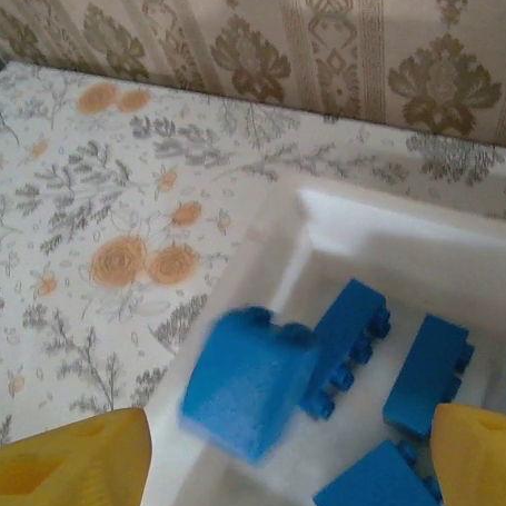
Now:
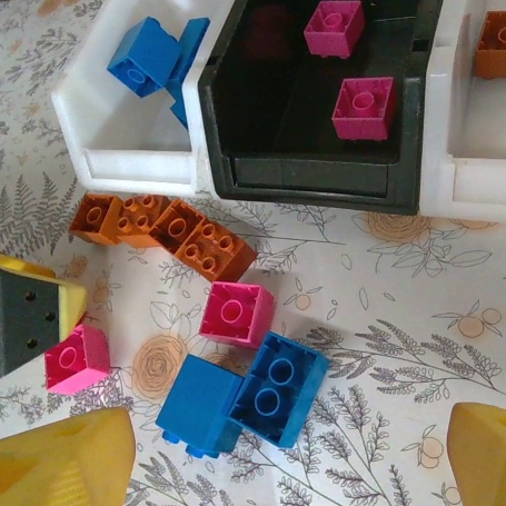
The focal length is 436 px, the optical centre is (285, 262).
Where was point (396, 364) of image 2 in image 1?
out of view
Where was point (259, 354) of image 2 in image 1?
out of view
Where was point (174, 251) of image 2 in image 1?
out of view
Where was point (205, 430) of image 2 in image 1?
out of view
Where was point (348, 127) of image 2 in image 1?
out of view
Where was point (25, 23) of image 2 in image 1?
[56, 115]
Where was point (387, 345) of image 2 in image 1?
out of view
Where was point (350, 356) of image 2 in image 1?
out of view
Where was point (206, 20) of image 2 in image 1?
[381, 303]
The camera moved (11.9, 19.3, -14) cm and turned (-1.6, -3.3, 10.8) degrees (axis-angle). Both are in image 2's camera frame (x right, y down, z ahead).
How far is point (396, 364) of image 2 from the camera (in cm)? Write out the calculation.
In image 1: out of view, so can't triangulate
Depth by eye ≈ 21.8 cm
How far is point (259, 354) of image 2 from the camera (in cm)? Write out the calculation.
In image 1: out of view, so can't triangulate
Depth by eye ≈ 22.2 cm
